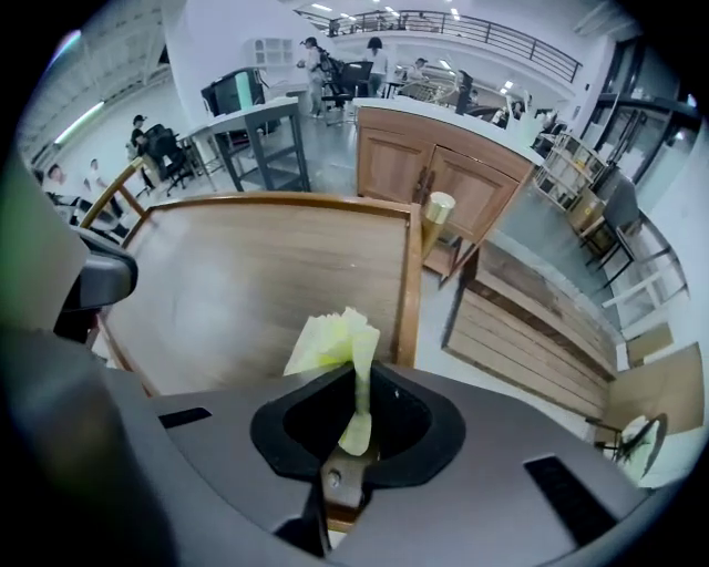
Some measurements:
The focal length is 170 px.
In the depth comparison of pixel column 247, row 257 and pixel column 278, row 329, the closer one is pixel column 278, row 329.
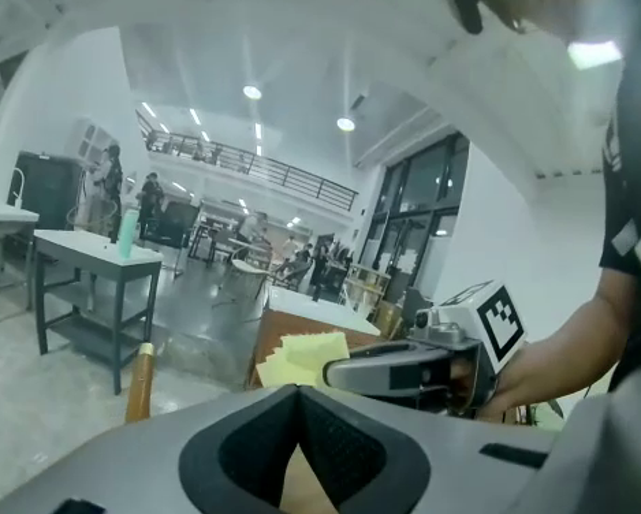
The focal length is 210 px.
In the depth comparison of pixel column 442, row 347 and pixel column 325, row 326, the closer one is pixel column 442, row 347.
